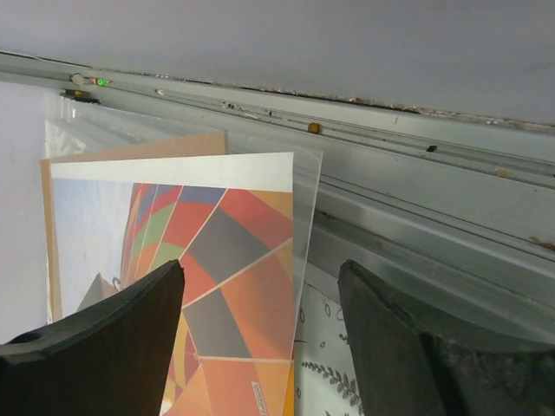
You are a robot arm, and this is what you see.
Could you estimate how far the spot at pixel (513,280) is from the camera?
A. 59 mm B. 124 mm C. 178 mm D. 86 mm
B. 124 mm
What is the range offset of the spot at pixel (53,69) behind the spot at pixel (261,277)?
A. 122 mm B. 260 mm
B. 260 mm
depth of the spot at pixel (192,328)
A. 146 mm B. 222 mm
B. 222 mm
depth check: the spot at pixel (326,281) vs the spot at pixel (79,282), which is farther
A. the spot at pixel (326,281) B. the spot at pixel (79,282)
B. the spot at pixel (79,282)
